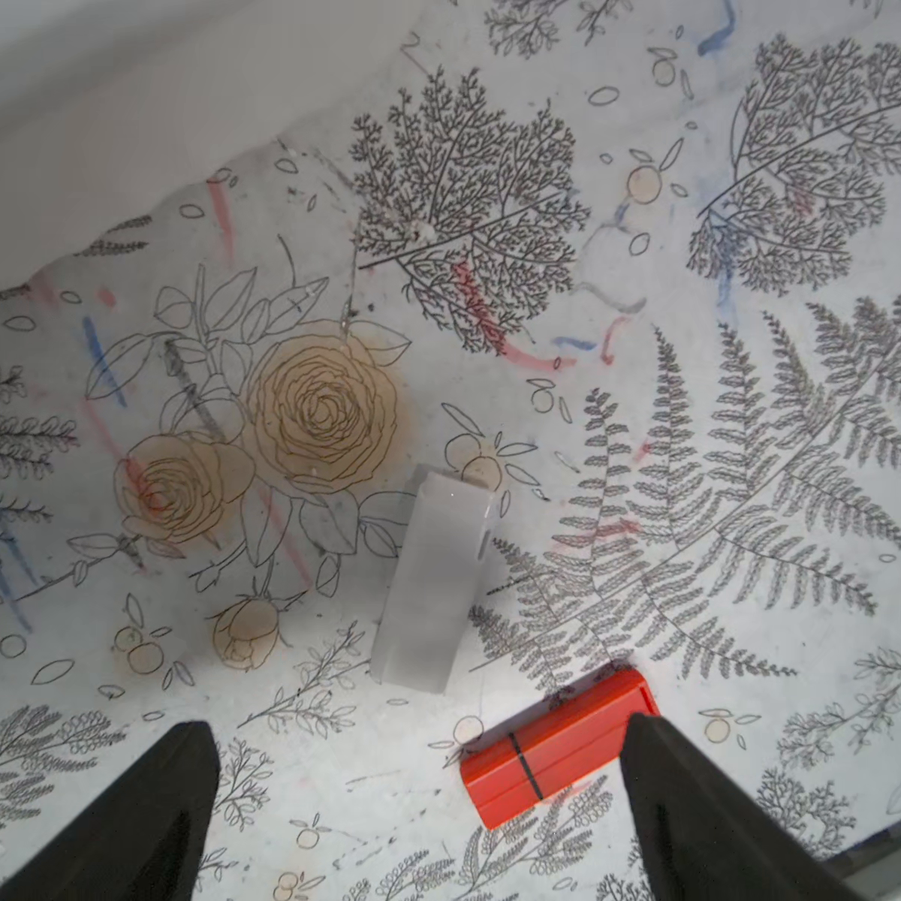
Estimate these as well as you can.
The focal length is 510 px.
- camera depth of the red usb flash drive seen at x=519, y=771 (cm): 13.2
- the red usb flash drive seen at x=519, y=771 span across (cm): 1.8
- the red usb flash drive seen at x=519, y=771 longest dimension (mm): 53
